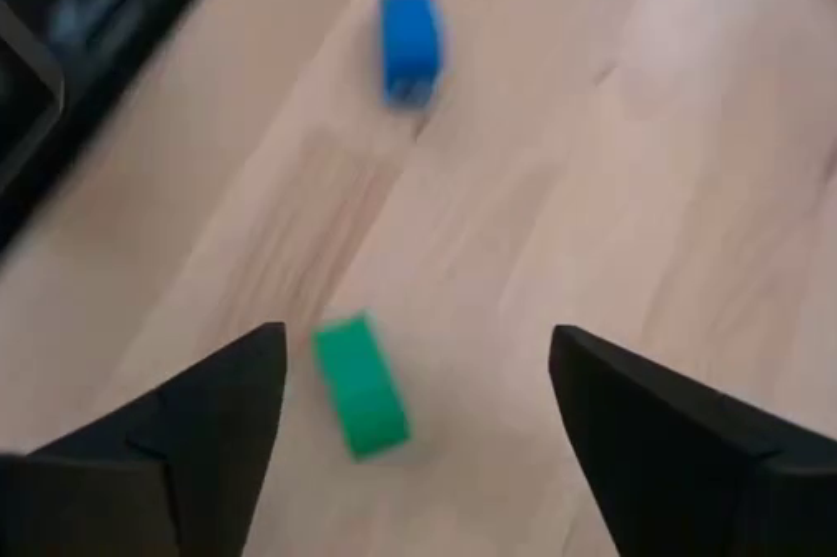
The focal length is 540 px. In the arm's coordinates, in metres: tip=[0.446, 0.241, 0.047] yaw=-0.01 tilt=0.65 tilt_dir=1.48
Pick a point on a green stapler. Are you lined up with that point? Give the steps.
Green stapler: at (363, 387)
Spot straight below the gripper: (397, 372)
Error right in the picture ≈ -0.012 m
Error up in the picture ≈ -0.005 m
Picture right, in the arm's axes = (cos(yaw), sin(yaw)) = (cos(-0.01), sin(-0.01)) = (1.000, -0.010)
Picture up, in the arm's axes = (-sin(yaw), cos(yaw)) = (0.010, 1.000)
Move = error right * picture right + error up * picture up = -0.012 * (1.000, -0.010) + (-0.005) * (0.010, 1.000) = (-0.012, -0.005) m
New position = tip + move = (0.446, 0.241) + (-0.012, -0.005) = (0.434, 0.236) m
Distance to move = sqrt((-0.012)^2 + (-0.005)^2) = 0.013 m
Lined up (within 0.02 m)? 0.013 < 0.02, so yes
